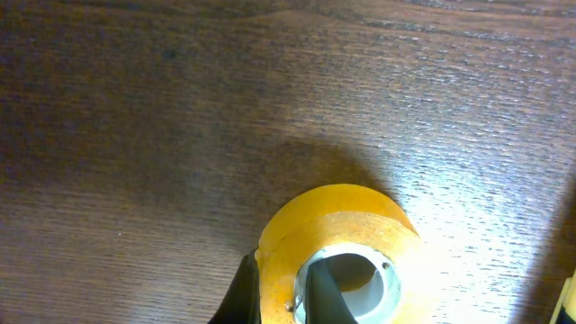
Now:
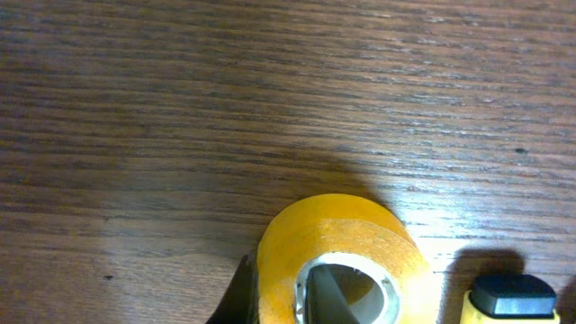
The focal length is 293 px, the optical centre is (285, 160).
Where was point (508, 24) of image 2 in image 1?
out of view
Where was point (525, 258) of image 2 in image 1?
out of view
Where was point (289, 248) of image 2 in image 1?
moved
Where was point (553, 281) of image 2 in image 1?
out of view
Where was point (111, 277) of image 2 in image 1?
[172, 56]
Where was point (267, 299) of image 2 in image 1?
moved
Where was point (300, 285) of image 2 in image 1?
moved
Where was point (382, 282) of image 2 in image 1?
moved
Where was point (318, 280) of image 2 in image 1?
on the gripper
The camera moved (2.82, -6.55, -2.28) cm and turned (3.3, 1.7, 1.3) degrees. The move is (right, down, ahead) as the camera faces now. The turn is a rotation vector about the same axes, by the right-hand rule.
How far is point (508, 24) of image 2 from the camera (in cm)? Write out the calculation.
Same point in image 1: out of view, so can't triangulate
Depth ≈ 7.7 cm
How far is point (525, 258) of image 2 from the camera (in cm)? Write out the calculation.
Same point in image 1: out of view, so can't triangulate
Depth ≈ 9.9 cm
